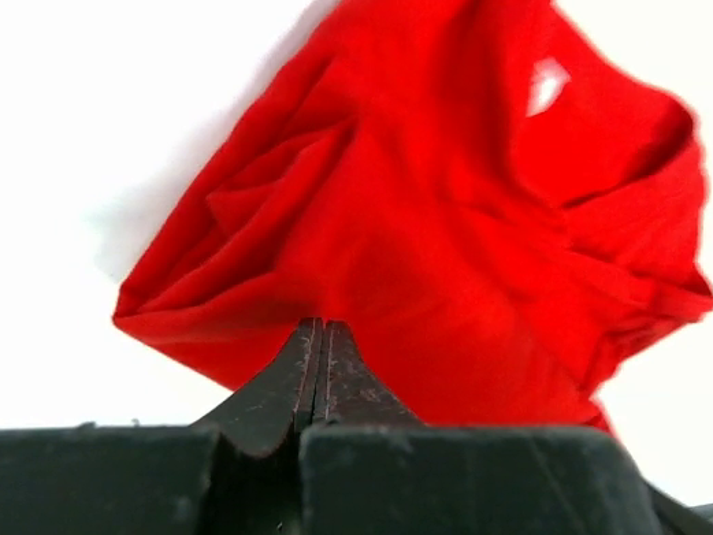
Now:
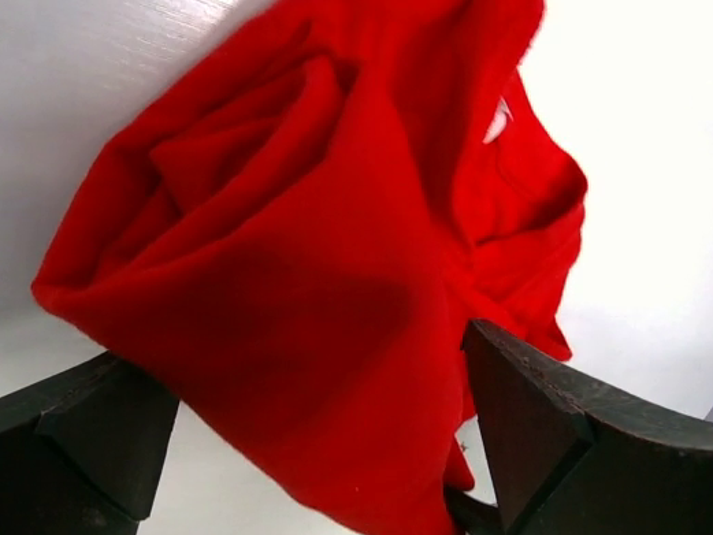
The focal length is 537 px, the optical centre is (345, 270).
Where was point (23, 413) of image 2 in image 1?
on the gripper
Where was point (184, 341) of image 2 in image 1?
moved
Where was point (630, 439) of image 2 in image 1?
on the gripper
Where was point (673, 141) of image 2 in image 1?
out of view
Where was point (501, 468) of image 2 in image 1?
on the gripper
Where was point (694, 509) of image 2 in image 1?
on the gripper
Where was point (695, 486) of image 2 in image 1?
on the gripper
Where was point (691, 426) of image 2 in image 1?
on the gripper
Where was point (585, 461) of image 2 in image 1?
on the gripper
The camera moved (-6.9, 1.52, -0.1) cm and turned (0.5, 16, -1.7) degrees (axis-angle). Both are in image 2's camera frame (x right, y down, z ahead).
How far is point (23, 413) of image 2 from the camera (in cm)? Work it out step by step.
Match in image 1: it moves with the camera, so can't triangulate
Depth by eye ≈ 8.3 cm
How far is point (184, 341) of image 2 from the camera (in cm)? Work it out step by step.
Match in image 1: it moved, so can't triangulate
Depth by eye ≈ 11.9 cm
